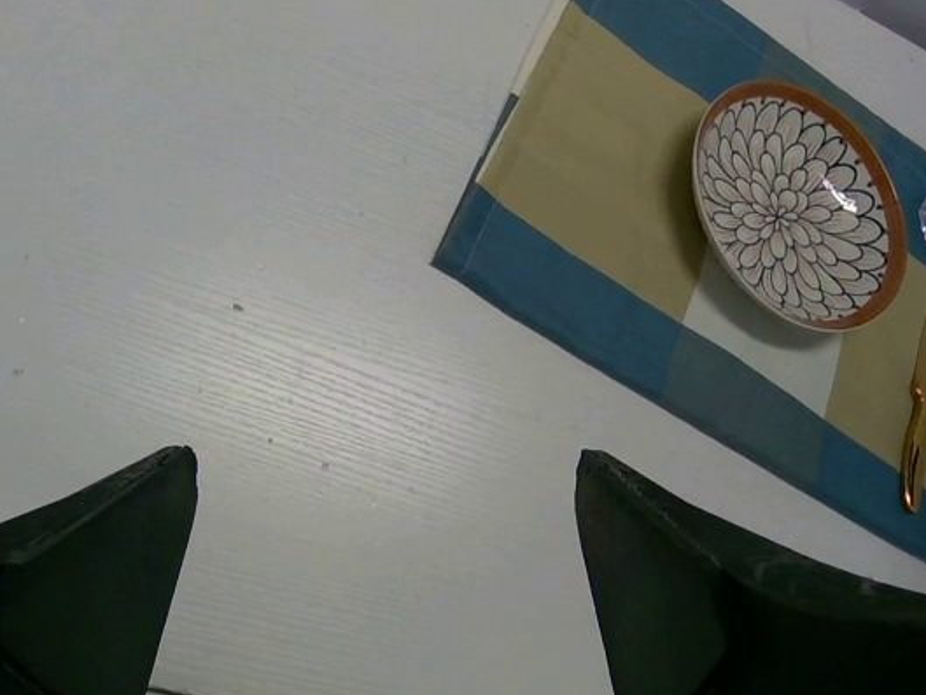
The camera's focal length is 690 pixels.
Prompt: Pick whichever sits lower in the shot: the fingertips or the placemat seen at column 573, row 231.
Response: the fingertips

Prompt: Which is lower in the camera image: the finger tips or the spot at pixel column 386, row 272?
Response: the finger tips

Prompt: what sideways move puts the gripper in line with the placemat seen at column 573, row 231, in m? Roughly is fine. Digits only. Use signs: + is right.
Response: 0.12

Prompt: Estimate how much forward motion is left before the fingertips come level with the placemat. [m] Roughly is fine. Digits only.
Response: 0.31

